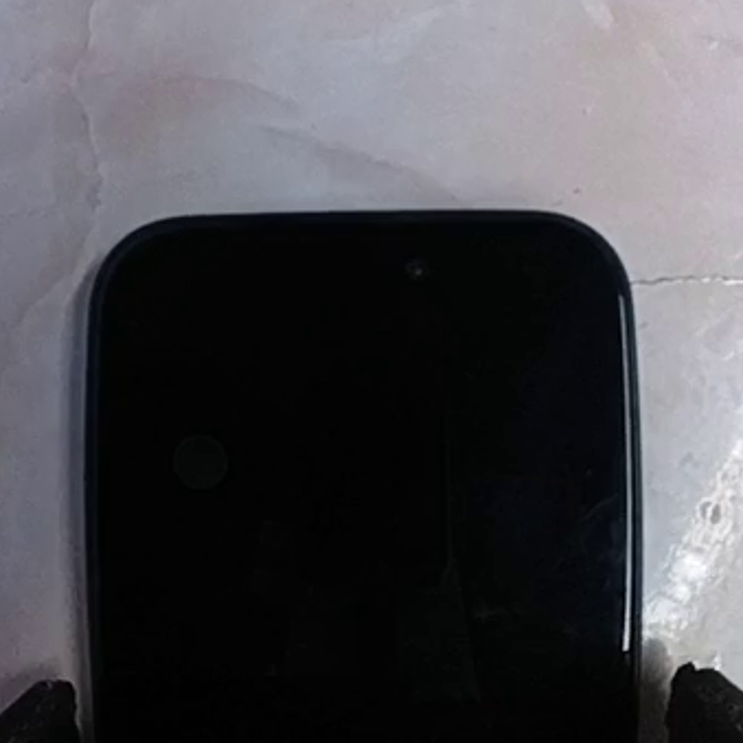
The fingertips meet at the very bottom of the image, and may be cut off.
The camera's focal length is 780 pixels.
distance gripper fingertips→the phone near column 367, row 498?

31 millimetres

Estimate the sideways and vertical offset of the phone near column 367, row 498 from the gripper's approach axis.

1 millimetre to the left, 27 millimetres up

